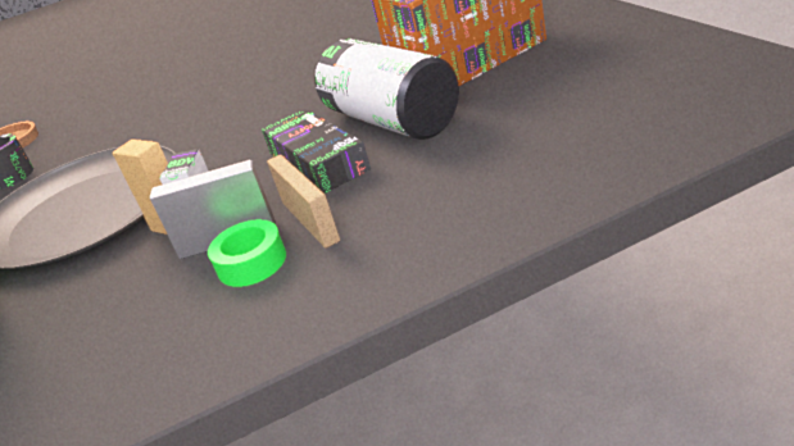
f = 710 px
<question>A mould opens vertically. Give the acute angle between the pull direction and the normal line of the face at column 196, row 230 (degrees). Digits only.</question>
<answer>90</answer>
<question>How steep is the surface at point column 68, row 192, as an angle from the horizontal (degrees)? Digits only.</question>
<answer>1</answer>
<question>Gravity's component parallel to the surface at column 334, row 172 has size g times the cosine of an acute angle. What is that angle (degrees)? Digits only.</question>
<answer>0</answer>
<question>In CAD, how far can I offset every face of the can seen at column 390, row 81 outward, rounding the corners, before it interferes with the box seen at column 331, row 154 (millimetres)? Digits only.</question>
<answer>18</answer>
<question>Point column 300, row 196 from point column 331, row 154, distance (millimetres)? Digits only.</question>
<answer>72</answer>
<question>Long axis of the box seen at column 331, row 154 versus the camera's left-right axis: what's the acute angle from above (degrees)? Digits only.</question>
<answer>57</answer>
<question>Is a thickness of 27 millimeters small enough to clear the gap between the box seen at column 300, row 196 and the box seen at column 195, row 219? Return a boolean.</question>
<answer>false</answer>
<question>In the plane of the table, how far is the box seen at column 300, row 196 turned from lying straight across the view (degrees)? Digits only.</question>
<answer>60</answer>
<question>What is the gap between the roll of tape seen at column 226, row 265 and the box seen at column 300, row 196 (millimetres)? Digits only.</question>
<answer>21</answer>
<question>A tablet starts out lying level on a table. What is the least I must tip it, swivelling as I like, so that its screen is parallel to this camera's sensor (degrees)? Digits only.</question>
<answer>57</answer>
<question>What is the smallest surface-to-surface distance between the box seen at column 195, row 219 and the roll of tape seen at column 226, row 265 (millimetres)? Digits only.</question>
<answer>7</answer>
